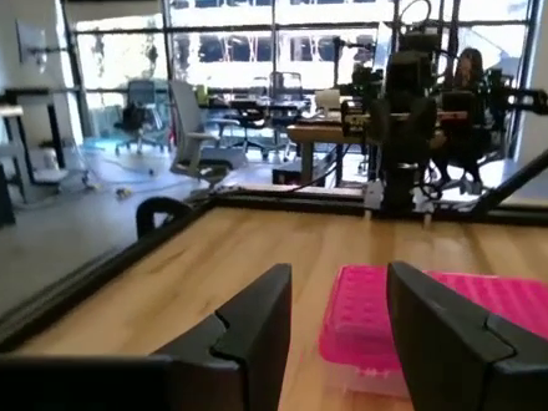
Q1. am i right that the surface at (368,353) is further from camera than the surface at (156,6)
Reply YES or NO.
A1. NO

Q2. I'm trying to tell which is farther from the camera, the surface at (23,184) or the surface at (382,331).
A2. I'd go with the surface at (23,184).

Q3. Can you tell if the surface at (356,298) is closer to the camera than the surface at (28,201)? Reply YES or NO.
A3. YES

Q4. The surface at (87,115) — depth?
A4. Its depth is about 5.06 m.

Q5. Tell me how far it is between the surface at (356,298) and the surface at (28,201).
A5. Straight line: 4.14 m.

